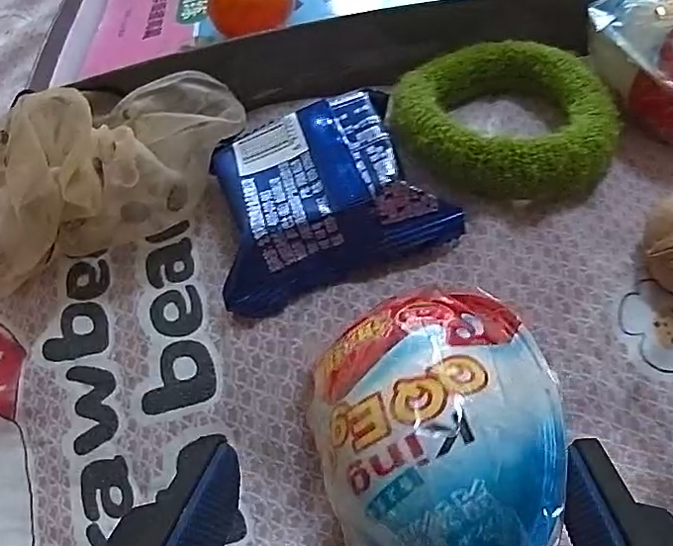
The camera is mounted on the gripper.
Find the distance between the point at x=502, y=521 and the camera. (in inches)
~3.9 inches.

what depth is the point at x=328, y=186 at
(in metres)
~0.164 metres.

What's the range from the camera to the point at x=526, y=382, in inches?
~4.3 inches.

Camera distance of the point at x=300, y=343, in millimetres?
~164 millimetres.

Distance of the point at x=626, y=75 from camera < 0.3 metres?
Yes.

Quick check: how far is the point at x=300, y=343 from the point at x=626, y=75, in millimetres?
~135 millimetres.

